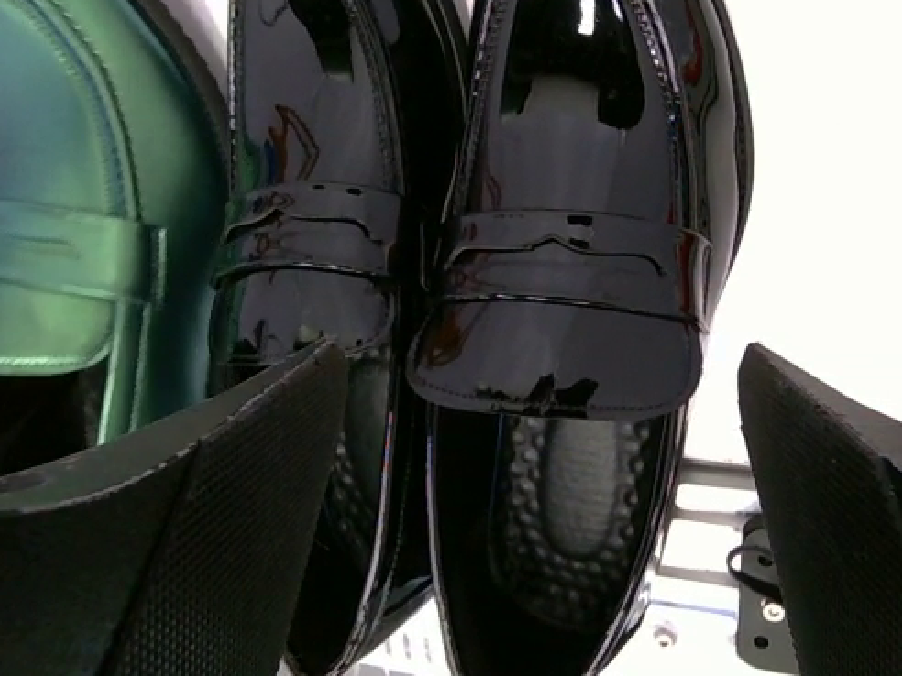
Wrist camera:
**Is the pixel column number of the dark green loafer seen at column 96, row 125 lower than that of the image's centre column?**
Yes

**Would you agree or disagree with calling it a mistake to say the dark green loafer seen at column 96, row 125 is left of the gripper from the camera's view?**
Disagree

